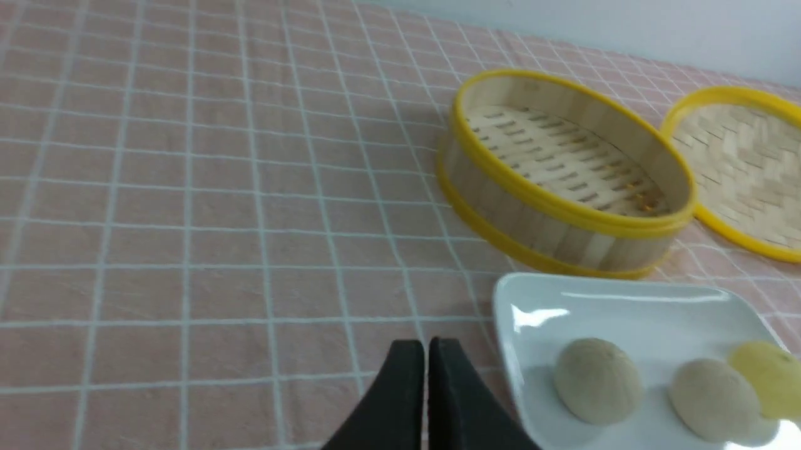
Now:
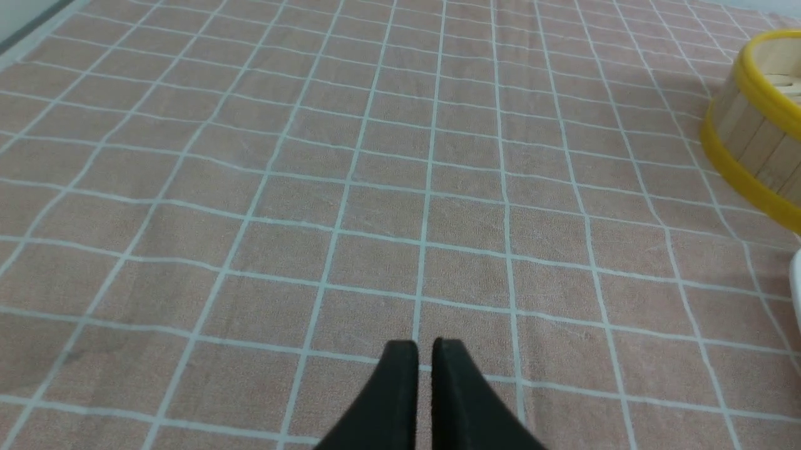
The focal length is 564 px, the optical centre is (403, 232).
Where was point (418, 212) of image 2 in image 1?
[178, 289]
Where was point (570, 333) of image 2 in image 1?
[326, 387]
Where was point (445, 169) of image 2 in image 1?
[203, 234]
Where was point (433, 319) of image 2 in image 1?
[200, 402]
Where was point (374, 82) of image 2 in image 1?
[120, 138]
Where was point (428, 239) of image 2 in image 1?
[190, 316]
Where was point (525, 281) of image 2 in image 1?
[286, 344]
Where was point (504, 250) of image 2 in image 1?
[266, 315]
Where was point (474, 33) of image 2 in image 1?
[227, 70]
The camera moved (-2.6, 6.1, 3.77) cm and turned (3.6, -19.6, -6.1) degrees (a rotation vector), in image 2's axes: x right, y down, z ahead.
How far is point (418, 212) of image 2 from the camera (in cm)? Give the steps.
Same point in image 1: (178, 289)
Lens distortion: small
Corrected for the turn = (178, 289) rotated by (-3.6, 19.6, 6.1) degrees = (375, 307)
Shift in y = 307 − 212 = 95 px
Pixels from centre = 307 − 232 = 75 px
Depth = (focal length × move down − pixels from centre × move ahead) ÷ shift = (564 × 6.1 − 75 × 3.77) ÷ 95 = (3440.4 − 282.75) ÷ 95 = 3157.65 ÷ 95 = 33.2 cm
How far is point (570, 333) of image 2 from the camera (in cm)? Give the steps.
Same point in image 1: (326, 387)
Lens distortion: small
Corrected for the turn = (326, 387) rotated by (-3.6, 19.6, 6.1) degrees = (502, 428)
Shift in y = 428 − 333 = 95 px
Pixels from centre = 428 − 232 = 196 px
Depth = (focal length × move down − pixels from centre × move ahead) ÷ shift = (564 × 6.1 − 196 × 3.77) ÷ 95 = (3440.4 − 738.92) ÷ 95 = 2701.48 ÷ 95 = 28.4 cm
